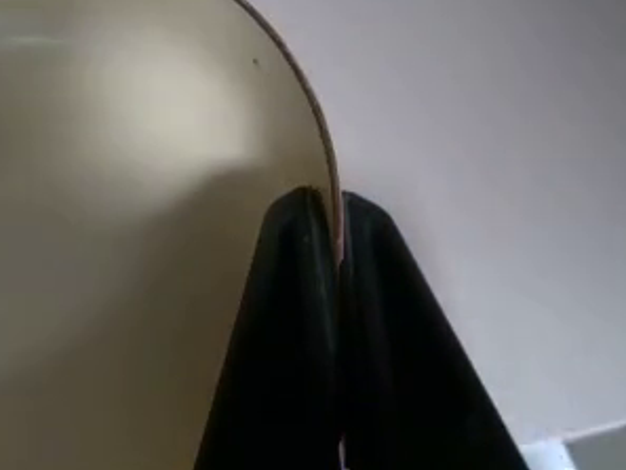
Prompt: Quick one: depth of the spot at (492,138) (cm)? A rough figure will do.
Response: 16 cm

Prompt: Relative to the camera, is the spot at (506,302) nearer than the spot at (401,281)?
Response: no

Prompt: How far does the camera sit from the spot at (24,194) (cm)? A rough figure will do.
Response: 15 cm

